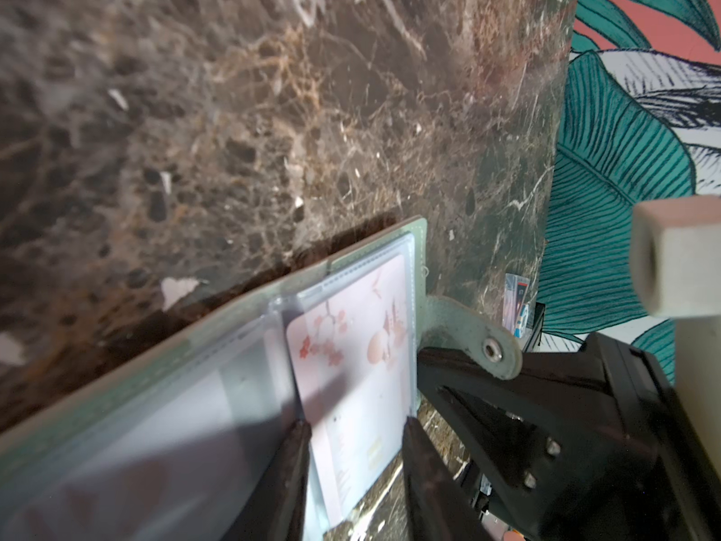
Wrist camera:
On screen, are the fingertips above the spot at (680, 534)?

Yes.

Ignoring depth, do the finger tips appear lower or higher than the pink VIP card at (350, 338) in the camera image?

The finger tips are lower in the camera image.

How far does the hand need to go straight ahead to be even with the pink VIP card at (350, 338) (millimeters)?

About 20 millimeters, forward only.

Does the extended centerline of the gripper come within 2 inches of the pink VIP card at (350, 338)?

Yes

